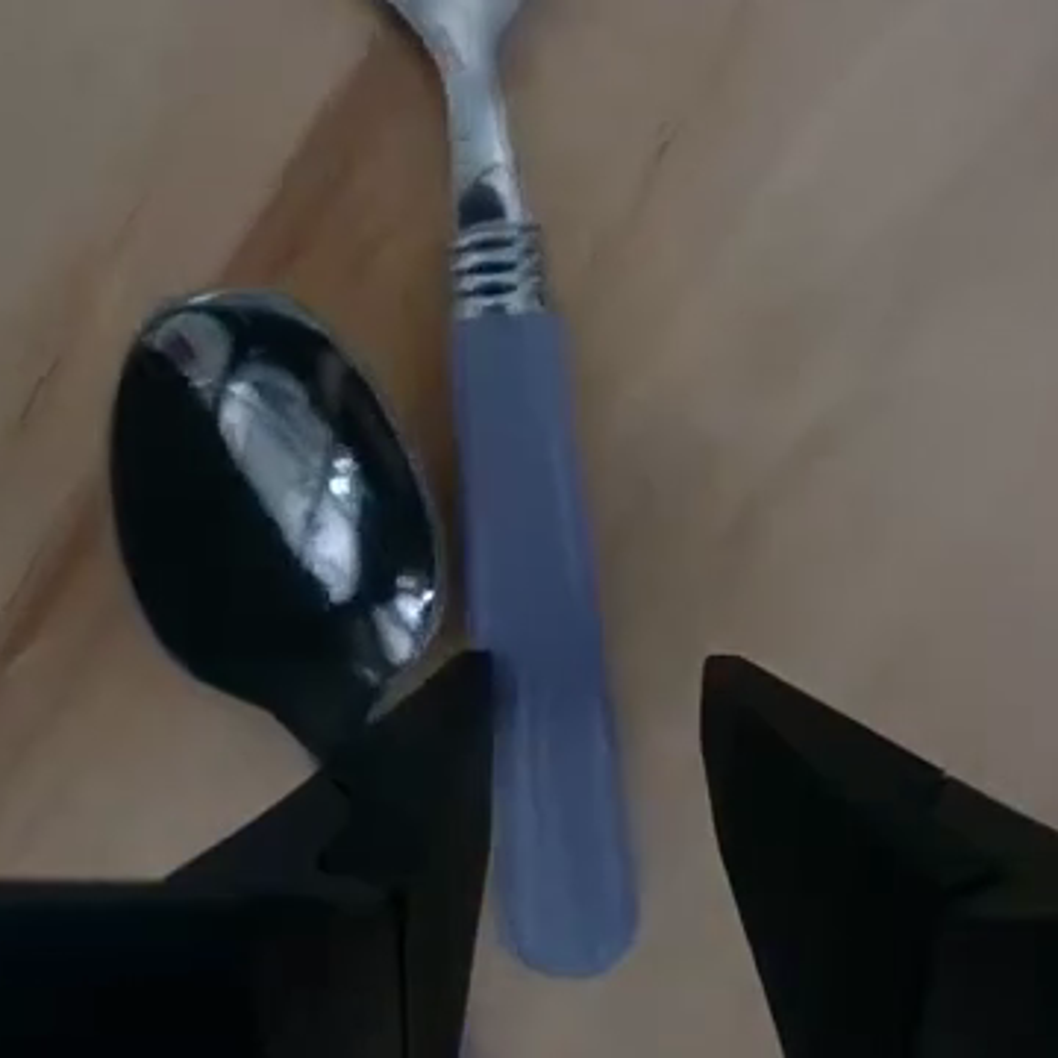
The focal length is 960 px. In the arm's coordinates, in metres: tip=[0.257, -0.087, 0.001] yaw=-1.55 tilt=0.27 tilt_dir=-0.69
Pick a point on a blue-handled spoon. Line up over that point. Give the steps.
Blue-handled spoon: pixel (524, 677)
Where the gripper would land: (606, 698)
Offset right in the picture ≈ -0.009 m
Offset up in the picture ≈ 0.003 m
Picture right, in the arm's axes = (cos(yaw), sin(yaw)) = (cos(-1.55), sin(-1.55)) = (0.021, -1.000)
Picture up, in the arm's axes = (-sin(yaw), cos(yaw)) = (1.000, 0.021)
Move = offset right · picture right + offset up · picture up = -0.009 · (0.021, -1.000) + 0.003 · (1.000, 0.021) = (0.003, 0.009) m
Goal = tip + move = (0.257, -0.087) + (0.003, 0.009) = (0.260, -0.078) m
Length of the move = √(0.003² + 0.009²) = 0.009 m
Already lined up (within 0.02 m)? 0.009 < 0.02, so yes
